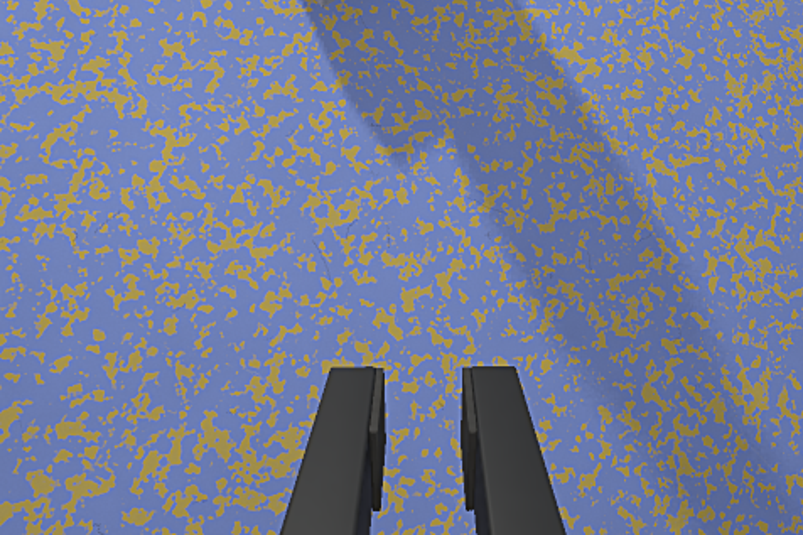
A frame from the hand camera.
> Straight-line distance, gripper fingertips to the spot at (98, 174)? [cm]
14.9 centimetres.
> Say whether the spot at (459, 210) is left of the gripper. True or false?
False.
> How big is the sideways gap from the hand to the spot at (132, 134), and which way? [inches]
Left 3.8 inches.
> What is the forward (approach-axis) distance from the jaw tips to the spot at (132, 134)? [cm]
11.3 centimetres.
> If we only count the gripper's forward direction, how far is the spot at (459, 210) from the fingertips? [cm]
11.8 centimetres.
